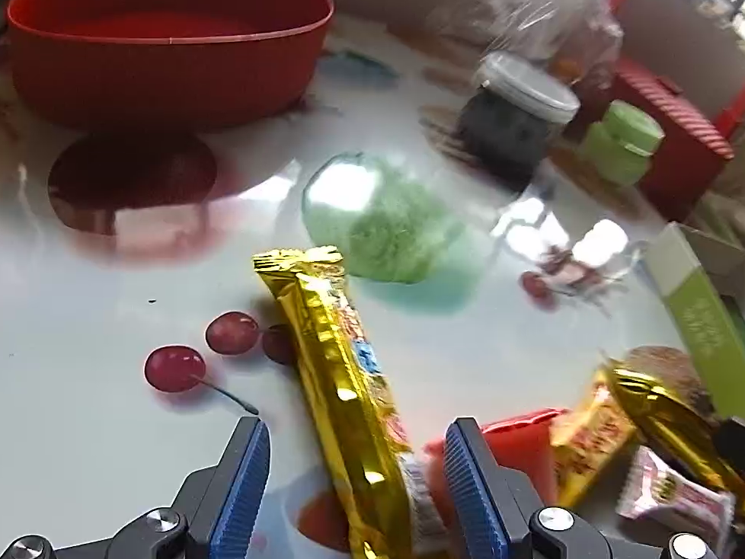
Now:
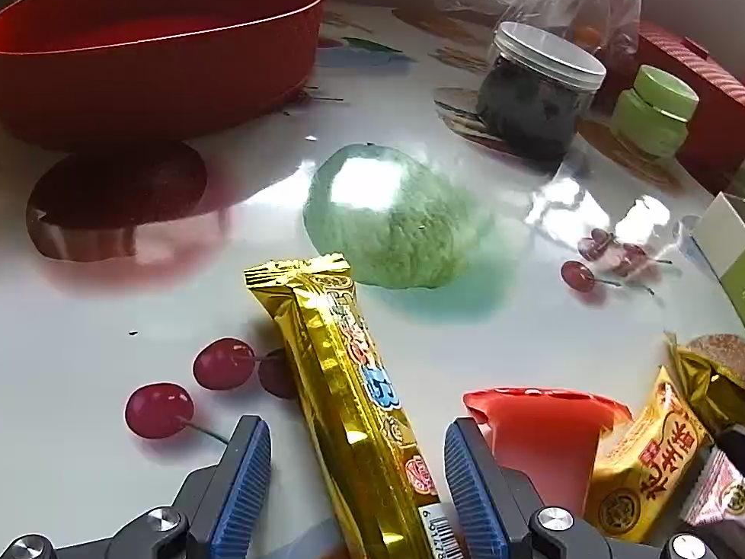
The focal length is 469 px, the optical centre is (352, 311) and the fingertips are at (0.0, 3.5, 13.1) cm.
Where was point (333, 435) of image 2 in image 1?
[327, 394]
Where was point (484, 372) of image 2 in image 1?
[451, 359]
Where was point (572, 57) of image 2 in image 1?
[549, 90]
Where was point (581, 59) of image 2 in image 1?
[557, 92]
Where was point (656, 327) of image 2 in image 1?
[599, 335]
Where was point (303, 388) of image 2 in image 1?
[302, 356]
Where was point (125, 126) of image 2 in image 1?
[144, 115]
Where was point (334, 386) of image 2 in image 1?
[329, 354]
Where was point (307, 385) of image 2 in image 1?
[305, 353]
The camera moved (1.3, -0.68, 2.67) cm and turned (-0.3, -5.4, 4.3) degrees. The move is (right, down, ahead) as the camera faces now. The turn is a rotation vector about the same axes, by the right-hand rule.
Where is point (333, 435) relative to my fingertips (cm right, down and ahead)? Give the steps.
In image 1: (327, 394)
Lens distortion: small
With the camera's turn undone = (327, 394) rotated by (0.3, 5.4, -4.3) degrees = (377, 391)
Shift in x = 377 - 333 = 44 px
Pixels from centre = 377 - 352 = 25 px
Depth = (focal length * move right - pixels from centre * move ahead) / shift = (469 * 1.3 - 25 * 2.67) / 44 = (609.7 - 66.75) / 44 = 542.95 / 44 = 12.3 cm
Right of the camera = (x - centre x) * depth / focal length = (333 - 352) * 12.3 / 469 = -0.5 cm
Down from the camera = (y - centre y) * depth / focal length = (435 - 311) * 12.3 / 469 = 3.3 cm
Offset = (right, down, depth) - fingertips = (-0.5, 3.3, 12.3) - (0.0, 3.5, 13.1) = (-0.5, -0.2, -0.8) cm
Between the fingers? yes
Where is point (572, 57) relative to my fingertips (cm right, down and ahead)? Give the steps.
In image 1: (549, 90)
Lens distortion: too large to triangulate
Depth ~ 22.7 cm
Right of the camera ~ 13.1 cm
Down from the camera ~ -15.1 cm
Offset = (right, down, depth) - fingertips = (13.1, -15.1, 22.7) - (0.0, 3.5, 13.1) = (13.1, -18.6, 9.6) cm
Between the fingers? no
